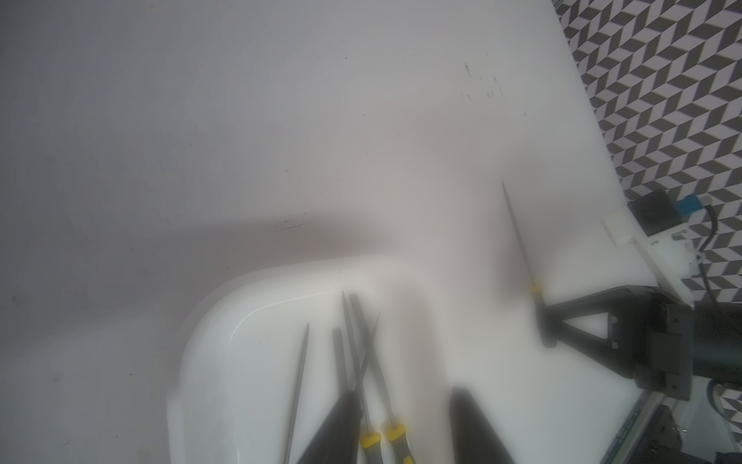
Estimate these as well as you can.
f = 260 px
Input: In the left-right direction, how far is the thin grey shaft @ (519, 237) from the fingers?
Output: right by 19.0 centimeters
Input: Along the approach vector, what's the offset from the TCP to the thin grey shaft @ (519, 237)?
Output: approx. 26.9 centimeters
